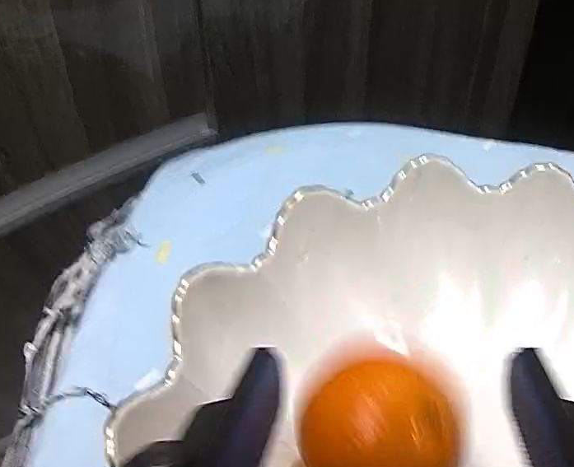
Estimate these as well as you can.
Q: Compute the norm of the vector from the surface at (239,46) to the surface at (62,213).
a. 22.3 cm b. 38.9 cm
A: a.
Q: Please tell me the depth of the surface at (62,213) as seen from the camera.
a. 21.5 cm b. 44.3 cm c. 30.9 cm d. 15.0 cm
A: b.
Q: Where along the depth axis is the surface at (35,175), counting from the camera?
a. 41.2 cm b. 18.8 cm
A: a.
